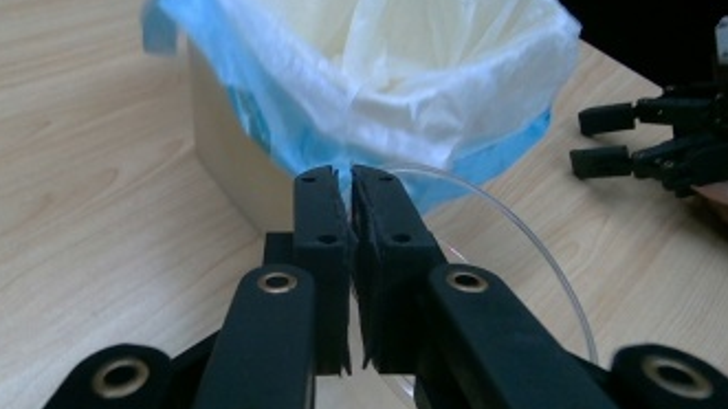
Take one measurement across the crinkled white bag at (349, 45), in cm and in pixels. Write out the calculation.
Actual span ≈ 20.4 cm
Edges: (143, 39), (574, 53)
Span in the image = √((574 − 143)² + (53 − 39)²) = 431 px
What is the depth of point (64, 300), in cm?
25.4
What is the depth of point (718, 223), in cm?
37.8
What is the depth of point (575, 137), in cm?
41.9
